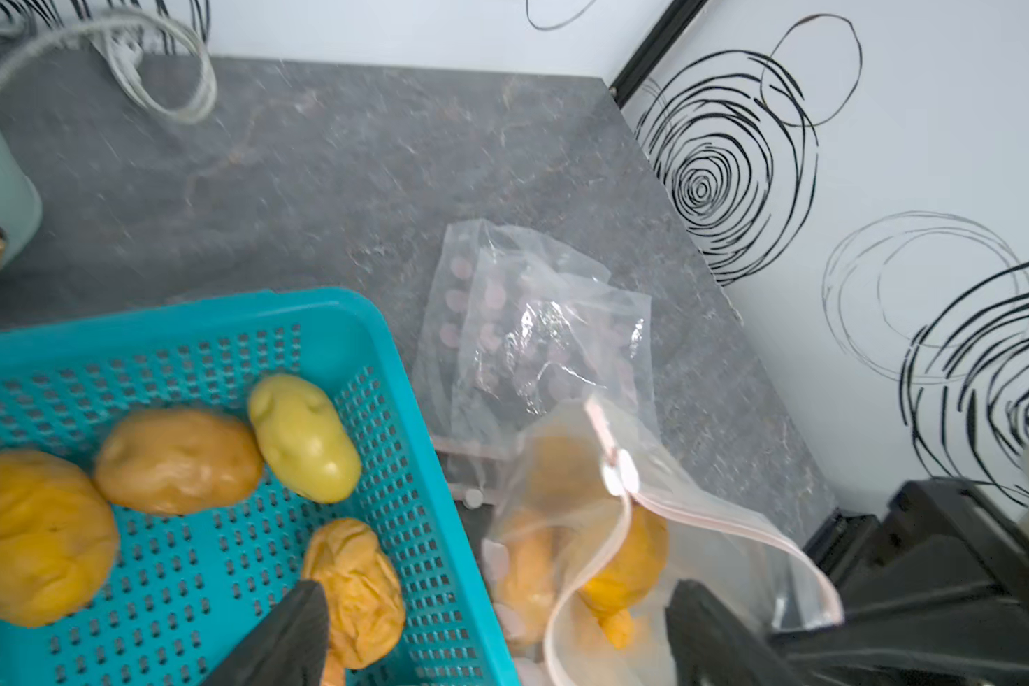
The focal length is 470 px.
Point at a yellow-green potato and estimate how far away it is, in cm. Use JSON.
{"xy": [309, 452], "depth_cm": 30.7}
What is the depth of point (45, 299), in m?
0.331
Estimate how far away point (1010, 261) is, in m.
0.507
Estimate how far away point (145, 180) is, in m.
0.394
